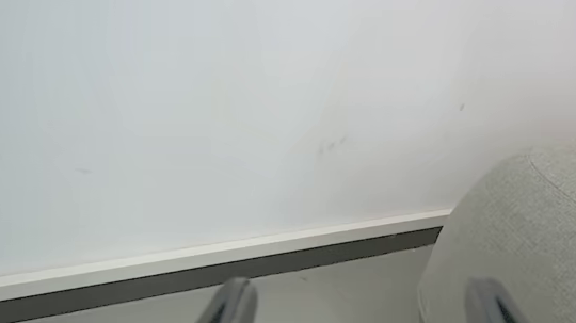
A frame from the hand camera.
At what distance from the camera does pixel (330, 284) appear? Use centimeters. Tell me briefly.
The camera sees pixel (330, 284) at a depth of 75.4 centimetres.
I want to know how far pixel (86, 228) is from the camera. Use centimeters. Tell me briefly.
The camera sees pixel (86, 228) at a depth of 60.7 centimetres.
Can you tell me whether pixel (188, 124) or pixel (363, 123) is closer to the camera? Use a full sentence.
In this photo, of pixel (188, 124) and pixel (363, 123), the one closer to the camera is pixel (188, 124).
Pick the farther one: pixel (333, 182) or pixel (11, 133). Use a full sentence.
Comparing how far pixel (333, 182) and pixel (11, 133) are from the camera, the farther is pixel (333, 182).
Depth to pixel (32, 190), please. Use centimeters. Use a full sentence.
The estimated depth of pixel (32, 190) from the camera is 56.2 centimetres.
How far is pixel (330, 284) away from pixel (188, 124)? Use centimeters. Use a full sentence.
The segment joining pixel (330, 284) and pixel (188, 124) has a length of 32.1 centimetres.
